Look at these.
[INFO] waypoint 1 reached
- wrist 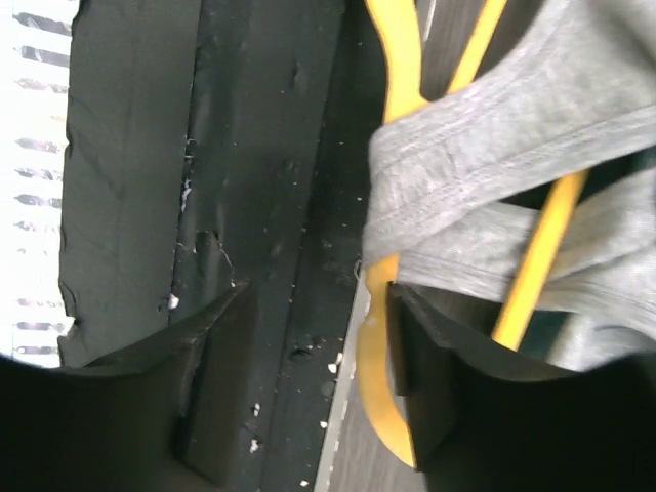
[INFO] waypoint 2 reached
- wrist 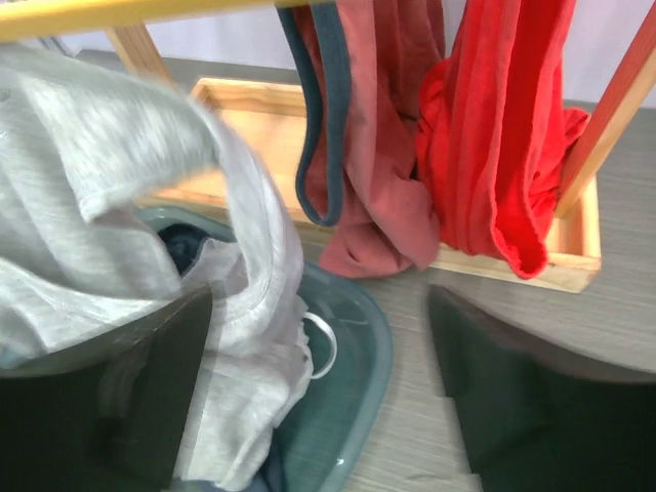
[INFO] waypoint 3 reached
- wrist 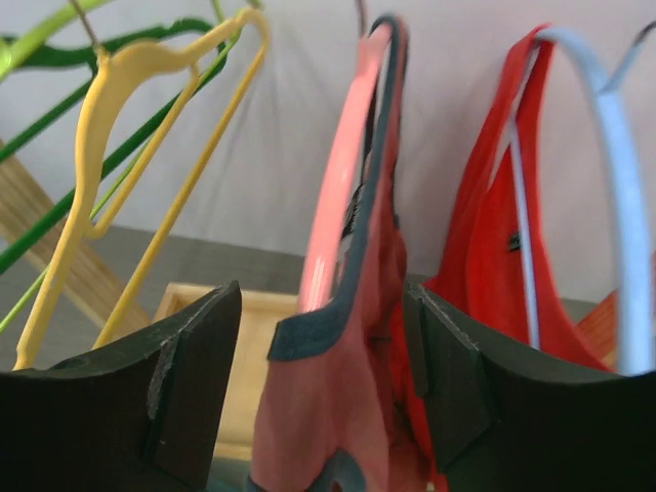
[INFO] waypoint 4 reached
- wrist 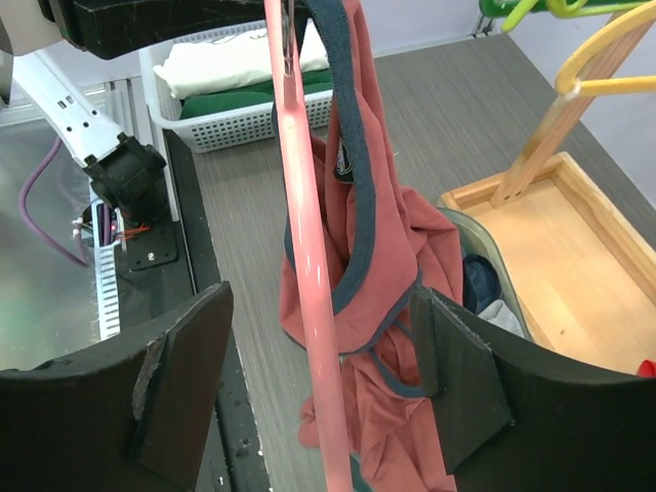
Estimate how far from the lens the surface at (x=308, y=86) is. 65.9 cm
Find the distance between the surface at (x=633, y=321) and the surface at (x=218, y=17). 64.5 cm
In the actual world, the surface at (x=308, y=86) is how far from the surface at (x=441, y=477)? 57.6 cm
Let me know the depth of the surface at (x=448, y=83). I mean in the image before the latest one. 42.0 cm
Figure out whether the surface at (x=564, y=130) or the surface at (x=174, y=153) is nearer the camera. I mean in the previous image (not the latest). the surface at (x=564, y=130)
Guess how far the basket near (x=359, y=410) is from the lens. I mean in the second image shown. 32.9 cm
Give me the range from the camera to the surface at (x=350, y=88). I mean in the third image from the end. 25.0 cm
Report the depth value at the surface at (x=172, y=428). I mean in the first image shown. 7.3 cm
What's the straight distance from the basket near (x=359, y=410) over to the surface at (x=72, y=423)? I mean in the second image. 29.0 cm
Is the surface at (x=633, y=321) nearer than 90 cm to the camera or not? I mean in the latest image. yes
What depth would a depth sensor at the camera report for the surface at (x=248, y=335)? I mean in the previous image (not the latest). 63.9 cm
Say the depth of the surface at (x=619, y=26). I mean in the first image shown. 15.0 cm
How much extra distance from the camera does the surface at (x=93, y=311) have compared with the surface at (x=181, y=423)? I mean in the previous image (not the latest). 33.3 cm
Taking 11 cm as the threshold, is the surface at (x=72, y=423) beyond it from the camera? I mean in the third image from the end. no
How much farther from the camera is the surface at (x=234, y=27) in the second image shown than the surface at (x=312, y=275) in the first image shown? 45.8 cm
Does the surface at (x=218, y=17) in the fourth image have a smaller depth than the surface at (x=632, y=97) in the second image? yes
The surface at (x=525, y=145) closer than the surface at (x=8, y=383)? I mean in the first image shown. no
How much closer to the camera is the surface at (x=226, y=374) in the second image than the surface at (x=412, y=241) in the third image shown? 34.7 cm
